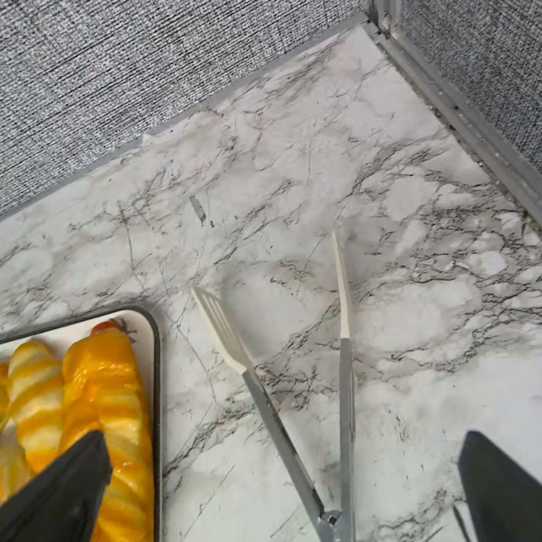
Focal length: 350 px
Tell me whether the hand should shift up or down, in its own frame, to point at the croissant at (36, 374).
down
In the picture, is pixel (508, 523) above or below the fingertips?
below
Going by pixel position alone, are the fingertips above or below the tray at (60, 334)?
below
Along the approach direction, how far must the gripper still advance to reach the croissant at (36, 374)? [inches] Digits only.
8.1
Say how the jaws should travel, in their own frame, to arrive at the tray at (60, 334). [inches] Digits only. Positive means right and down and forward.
(-10.4, 6.5, 10.1)
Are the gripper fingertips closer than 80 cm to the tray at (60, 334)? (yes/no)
yes
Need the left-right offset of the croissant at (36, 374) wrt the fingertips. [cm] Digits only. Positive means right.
-26.2
